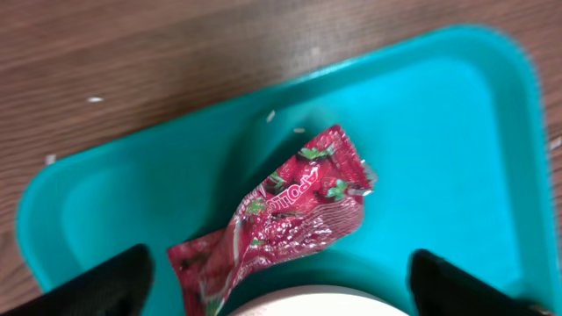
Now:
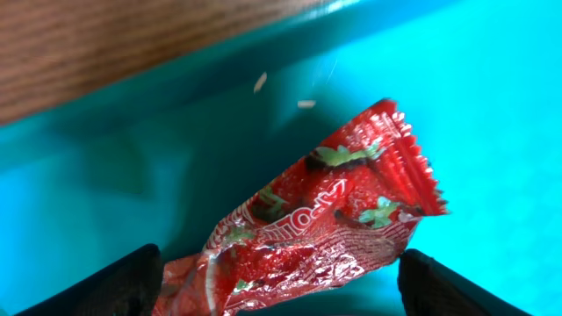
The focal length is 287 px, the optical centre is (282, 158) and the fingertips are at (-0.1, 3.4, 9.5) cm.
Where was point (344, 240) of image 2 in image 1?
[322, 214]
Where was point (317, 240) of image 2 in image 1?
[304, 213]
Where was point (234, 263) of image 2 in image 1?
[252, 227]
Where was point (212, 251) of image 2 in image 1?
[238, 217]
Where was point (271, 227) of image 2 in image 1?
[276, 199]
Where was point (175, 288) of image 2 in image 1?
[206, 254]
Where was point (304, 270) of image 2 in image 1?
[296, 235]
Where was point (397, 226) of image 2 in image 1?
[350, 199]
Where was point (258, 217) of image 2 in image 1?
[268, 191]
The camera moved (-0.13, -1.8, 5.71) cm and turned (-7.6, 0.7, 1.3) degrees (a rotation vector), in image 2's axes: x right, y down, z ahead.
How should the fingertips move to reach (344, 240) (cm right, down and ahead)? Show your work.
In image 1: (322, 214)
Lens distortion: small
Corrected for the turn = (322, 214) rotated by (7.6, -0.7, -1.3) degrees = (319, 174)
Shift in y = 174 - 240 = -66 px
Pixels from centre = 174 - 158 = 16 px
Depth = (focal length · move down - pixels from centre · move ahead) / shift = (287 · (-1.8) - 16 · 5.71) / (-66) = (-516.6 - 91.36) / (-66) = -607.96 / (-66) = 9.2 cm
Right of the camera = (x - centre x) · depth / focal length = (344 - 282) · 9.2 / 287 = 2.0 cm
Down from the camera = (y - centre y) · depth / focal length = (240 - 158) · 9.2 / 287 = 2.6 cm
Offset = (right, down, depth) - fingertips = (2.0, 2.6, 9.2) - (-0.1, 3.4, 9.5) = (2.1, -0.8, -0.3) cm
Would the fingertips close on that exact spot? maybe
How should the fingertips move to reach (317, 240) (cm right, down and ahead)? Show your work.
In image 1: (304, 213)
Lens distortion: small
Corrected for the turn = (304, 213) rotated by (7.6, -0.7, -1.3) degrees = (301, 174)
Shift in y = 174 - 240 = -66 px
Pixels from centre = 174 - 158 = 16 px
Depth = (focal length · move down - pixels from centre · move ahead) / shift = (287 · (-1.8) - 16 · 5.71) / (-66) = (-516.6 - 91.36) / (-66) = -607.96 / (-66) = 9.2 cm
Right of the camera = (x - centre x) · depth / focal length = (317 - 282) · 9.2 / 287 = 1.1 cm
Down from the camera = (y - centre y) · depth / focal length = (240 - 158) · 9.2 / 287 = 2.6 cm
Offset = (right, down, depth) - fingertips = (1.1, 2.6, 9.2) - (-0.1, 3.4, 9.5) = (1.2, -0.8, -0.3) cm
Would the fingertips close on that exact spot? yes
